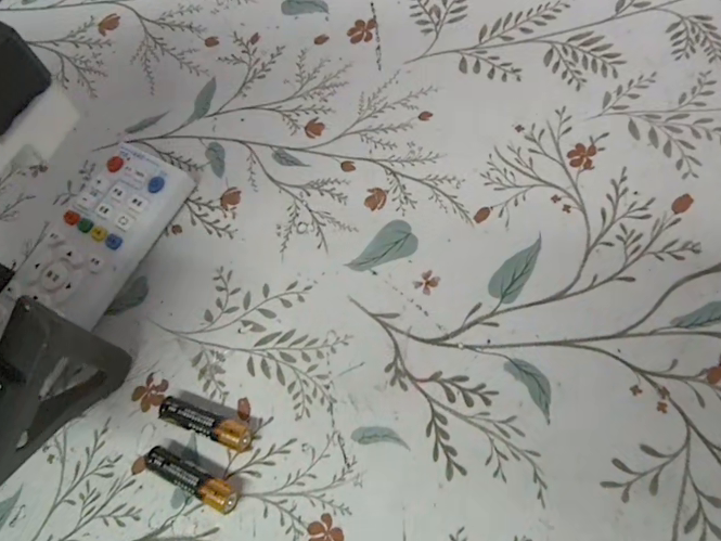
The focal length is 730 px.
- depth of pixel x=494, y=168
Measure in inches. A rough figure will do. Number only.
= 13
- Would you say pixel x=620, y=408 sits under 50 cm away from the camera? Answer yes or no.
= yes
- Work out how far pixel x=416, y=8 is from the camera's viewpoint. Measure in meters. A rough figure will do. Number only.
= 0.38
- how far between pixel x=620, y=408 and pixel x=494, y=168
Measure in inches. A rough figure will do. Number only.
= 4
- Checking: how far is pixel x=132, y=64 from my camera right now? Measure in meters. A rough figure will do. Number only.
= 0.43
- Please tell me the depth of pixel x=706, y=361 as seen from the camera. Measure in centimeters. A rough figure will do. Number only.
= 26
